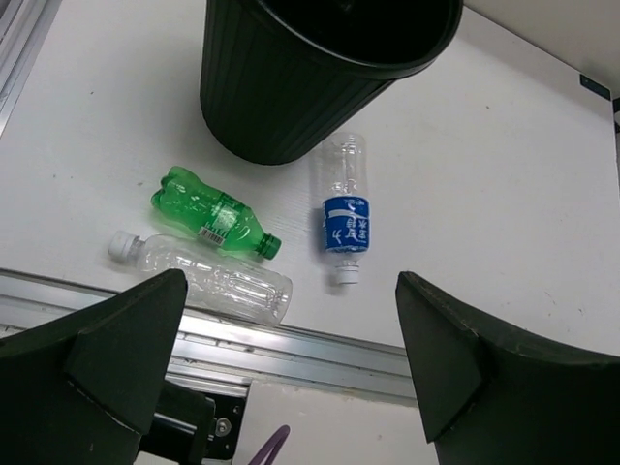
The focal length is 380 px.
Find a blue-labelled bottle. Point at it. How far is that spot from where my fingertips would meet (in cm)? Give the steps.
Where the fingertips would meet: pixel (289, 279), depth ≈ 14.9 cm
Blue-labelled bottle: pixel (343, 149), depth ≈ 57.4 cm
Ahead = object depth - fingertip depth = 57.4 - 14.9 = 42.5 cm
Right of the fingertips ≈ 6.7 cm
Down from the fingertips ≈ -14.7 cm
Straight-line distance = sqrt(ahead^2 + right^2 + down^2) = sqrt(42.5^2 + 6.7^2 + (-14.7)^2) = 45.5 cm
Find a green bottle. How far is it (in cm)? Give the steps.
Pixel: (227, 223)
Edge pixels: (161, 183), (276, 254)
Size in pixels = sqrt((276 - 161)^2 + (254 - 183)^2) = 135 px
True size ≈ 15.8 cm
Distance = focal length * true size / size in pixels = 380 * 15.8 / 135 = 44.5 cm
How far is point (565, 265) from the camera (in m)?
0.72
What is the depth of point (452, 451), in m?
0.09
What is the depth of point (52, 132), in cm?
44.6
